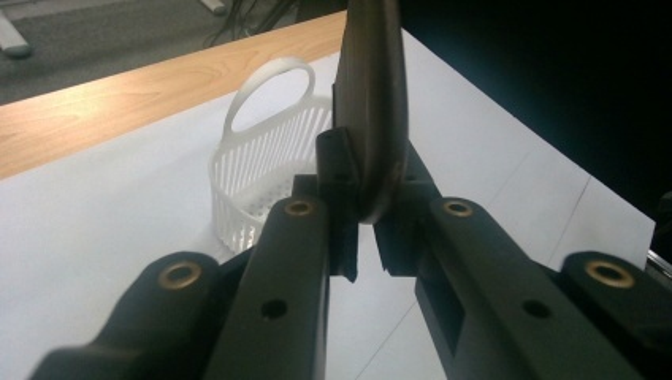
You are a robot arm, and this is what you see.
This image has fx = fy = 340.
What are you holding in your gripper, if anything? I am holding a dark, long object with a rounded end between my gripper's fingers.
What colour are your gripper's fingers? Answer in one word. Black
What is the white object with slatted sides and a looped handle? A plastic basket
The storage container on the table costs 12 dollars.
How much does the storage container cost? The storage container costs 12 dollars.
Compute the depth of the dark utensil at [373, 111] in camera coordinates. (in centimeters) 7.5cm
